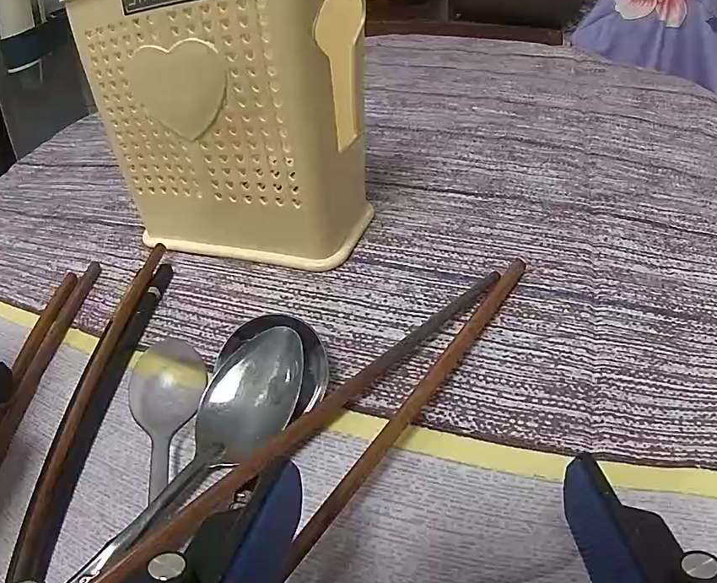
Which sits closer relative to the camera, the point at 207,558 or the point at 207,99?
the point at 207,558

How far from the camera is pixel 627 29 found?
0.621 metres

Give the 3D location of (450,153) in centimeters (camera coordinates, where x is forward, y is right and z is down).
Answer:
(33.9, 6.0, -9.4)

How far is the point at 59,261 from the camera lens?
0.297m

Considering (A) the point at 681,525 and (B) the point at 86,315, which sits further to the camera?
(B) the point at 86,315

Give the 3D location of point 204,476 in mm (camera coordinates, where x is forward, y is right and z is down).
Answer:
(170, -56, 63)

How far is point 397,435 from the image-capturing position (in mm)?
173

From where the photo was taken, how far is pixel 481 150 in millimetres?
340

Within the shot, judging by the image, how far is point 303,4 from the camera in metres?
0.171

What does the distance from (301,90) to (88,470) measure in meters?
0.172

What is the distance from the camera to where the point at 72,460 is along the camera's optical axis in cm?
17.9

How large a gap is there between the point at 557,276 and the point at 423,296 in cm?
6.6

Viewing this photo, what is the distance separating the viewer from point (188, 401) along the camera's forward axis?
20.0 centimetres

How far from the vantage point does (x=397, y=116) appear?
0.398 meters

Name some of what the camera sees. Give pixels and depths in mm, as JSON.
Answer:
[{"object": "table", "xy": [601, 209], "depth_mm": 274}, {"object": "spoons", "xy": [255, 395], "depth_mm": 177}]

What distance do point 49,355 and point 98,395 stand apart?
0.179 feet

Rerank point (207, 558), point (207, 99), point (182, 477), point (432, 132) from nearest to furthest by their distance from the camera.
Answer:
point (207, 558), point (182, 477), point (207, 99), point (432, 132)

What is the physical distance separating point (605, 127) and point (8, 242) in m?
0.469
